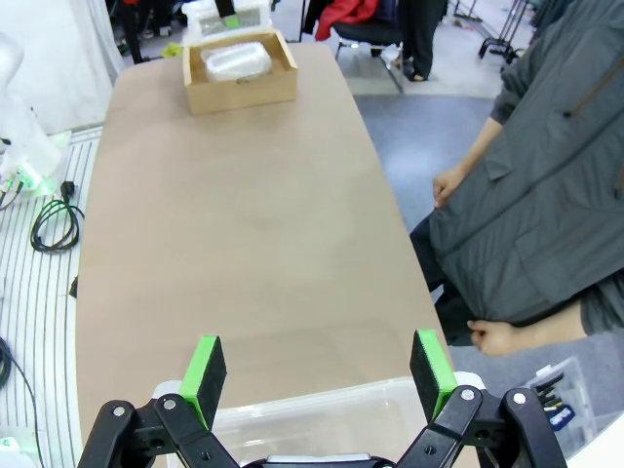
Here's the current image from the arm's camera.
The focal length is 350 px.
Could you estimate how far the spot at pixel column 465, row 226 is from the camera? Tell me briefly.
About 64.2cm.
Compared with the spot at pixel column 300, row 137, is the spot at pixel column 413, row 192 farther from the camera? Yes or no?
yes
Range to the spot at pixel column 347, row 306? Tell me briefly.
About 54.9cm.
Now find how far the spot at pixel column 53, row 329 is from the spot at pixel column 313, row 22. Tell me briefly.
Looks like 230.3cm.
am i right that the spot at pixel column 53, row 329 is further from camera than the spot at pixel column 313, row 22
Yes or no?
no
Say the depth of the spot at pixel column 510, row 53. Tell me briefly.
About 268.4cm from the camera.
Length of the straight line joining the spot at pixel column 347, row 306 and the spot at pixel column 510, row 53? Tell me briefly.
I'd say 338.4cm.
Estimate the true distance between the spot at pixel column 300, row 137 and the spot at pixel column 465, row 226. Tell me briefly.
It's about 37.6cm.
